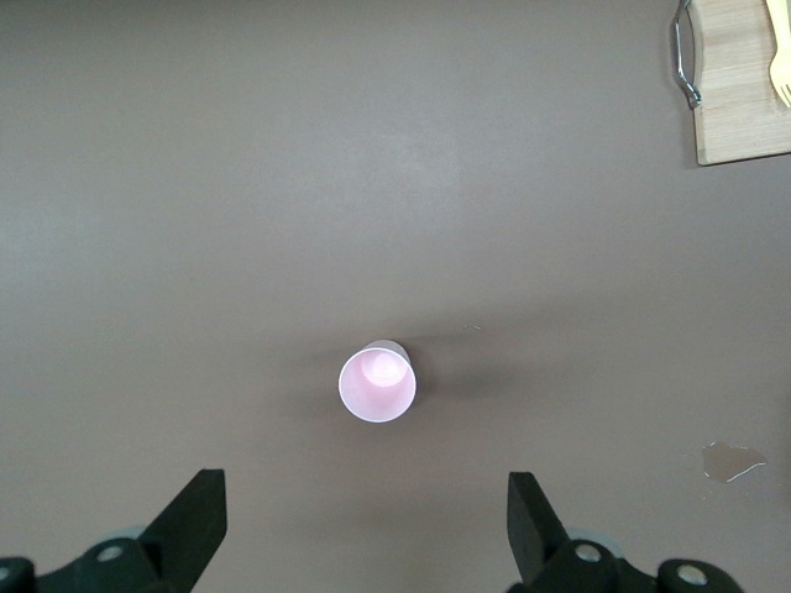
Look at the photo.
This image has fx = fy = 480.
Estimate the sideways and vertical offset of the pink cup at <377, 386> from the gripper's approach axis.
1.5 centimeters left, 6.8 centimeters down
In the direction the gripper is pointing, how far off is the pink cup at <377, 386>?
38.0 centimeters
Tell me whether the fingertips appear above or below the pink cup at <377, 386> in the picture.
below
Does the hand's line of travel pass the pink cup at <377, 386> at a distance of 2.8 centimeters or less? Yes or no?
no
